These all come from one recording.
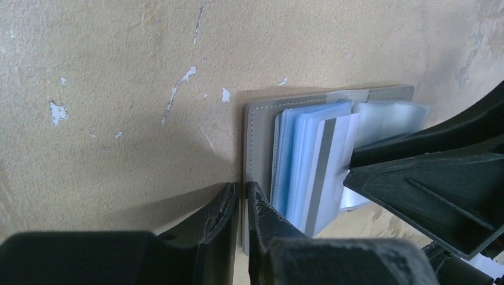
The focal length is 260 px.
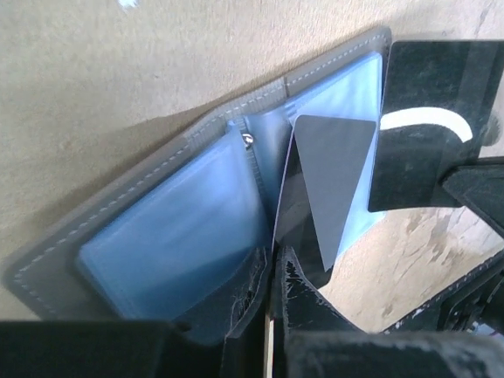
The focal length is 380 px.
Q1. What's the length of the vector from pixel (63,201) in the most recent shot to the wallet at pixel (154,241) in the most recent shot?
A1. 27 mm

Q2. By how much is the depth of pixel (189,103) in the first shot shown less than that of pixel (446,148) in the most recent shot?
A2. 50 mm

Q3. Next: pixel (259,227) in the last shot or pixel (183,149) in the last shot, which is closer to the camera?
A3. pixel (183,149) in the last shot

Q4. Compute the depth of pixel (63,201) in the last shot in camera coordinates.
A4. 114 mm

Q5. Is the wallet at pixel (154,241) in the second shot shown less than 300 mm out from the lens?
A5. yes

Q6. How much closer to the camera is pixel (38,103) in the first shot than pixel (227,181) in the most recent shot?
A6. 34 mm

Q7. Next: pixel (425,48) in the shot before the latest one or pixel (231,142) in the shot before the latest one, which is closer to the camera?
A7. pixel (231,142) in the shot before the latest one

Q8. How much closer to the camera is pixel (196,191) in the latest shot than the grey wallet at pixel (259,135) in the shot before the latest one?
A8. 23 mm

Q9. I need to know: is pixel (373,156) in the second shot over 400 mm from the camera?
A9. no

